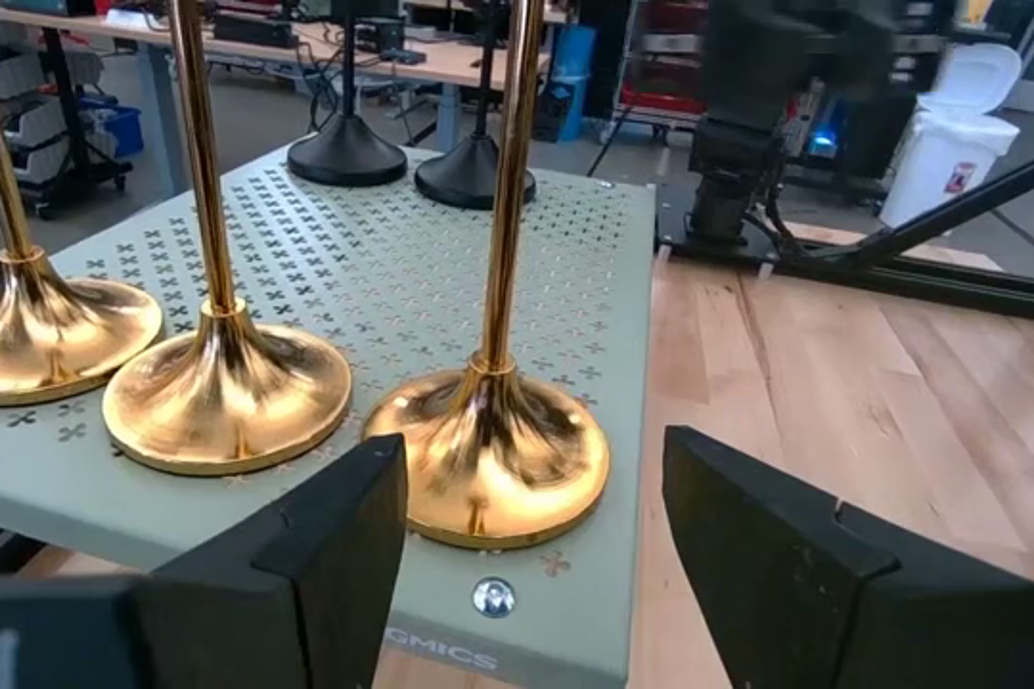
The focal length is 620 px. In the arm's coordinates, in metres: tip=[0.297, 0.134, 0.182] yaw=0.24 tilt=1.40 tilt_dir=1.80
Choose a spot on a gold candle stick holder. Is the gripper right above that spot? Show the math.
Gold candle stick holder: pixel (506, 441)
Where the gripper would land: (519, 611)
Gap right in the image ≈ -0.002 m
Gap up in the image ≈ 0.037 m
Image right, in the arm's axes = (cos(yaw), sin(yaw)) = (cos(0.24), sin(0.24)) = (0.971, 0.238)
Image up, in the arm's axes = (-sin(yaw), cos(yaw)) = (-0.238, 0.971)
Move = gap right × image right + gap up × image up = -0.002 × (0.971, 0.238) + 0.037 × (-0.238, 0.971) = (-0.011, 0.035) m
Goal = tip + move = (0.297, 0.134) + (-0.011, 0.035) = (0.286, 0.169) m
Length of the move = √((-0.011)² + 0.035²) = 0.037 m
Lined up (within 0.02 m)? 0.037 ≥ 0.02, so no
